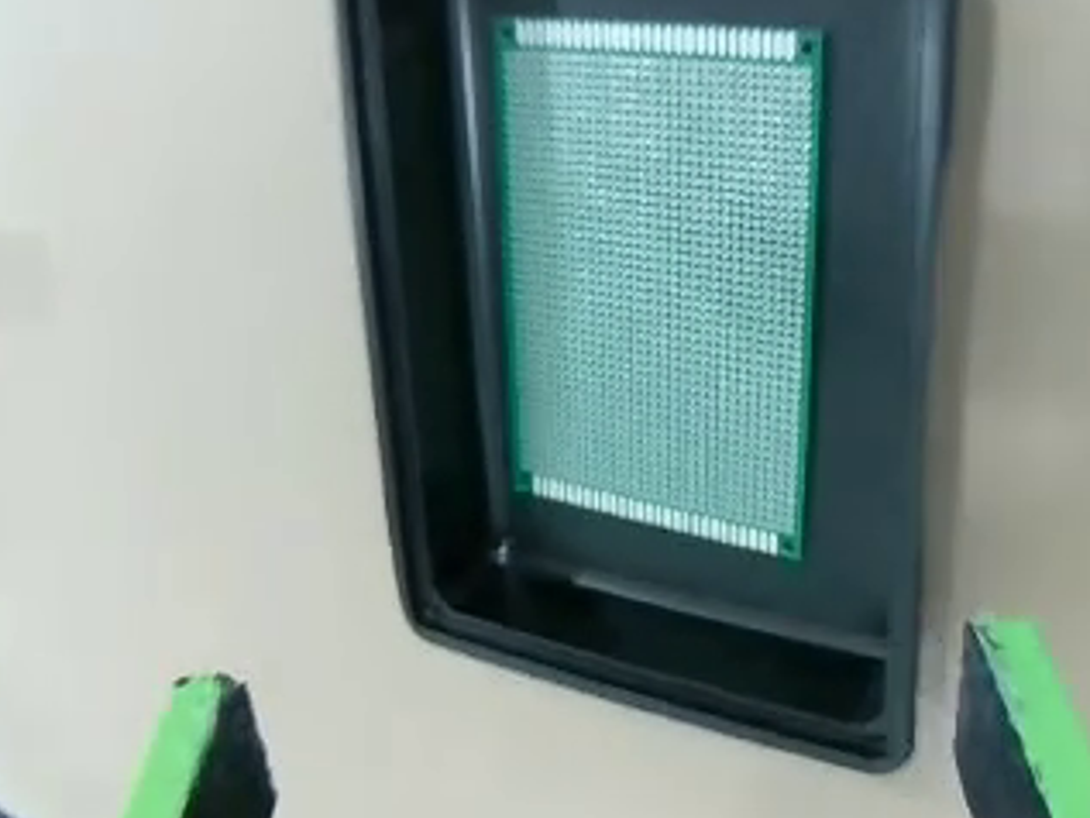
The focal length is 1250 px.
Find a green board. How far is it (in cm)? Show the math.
Location: (658, 283)
Opposite edges: (646, 523), (660, 21)
Size in pixels = √((660 − 646)² + (523 − 21)²) = 502 px
Real size ≈ 12.0 cm
Distance = focal length × real size ÷ size in pixels = 1250 × 12.0 ÷ 502 = 29.9 cm
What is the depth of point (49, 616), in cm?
47.7
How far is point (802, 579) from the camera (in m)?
0.287
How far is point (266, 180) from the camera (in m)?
0.333
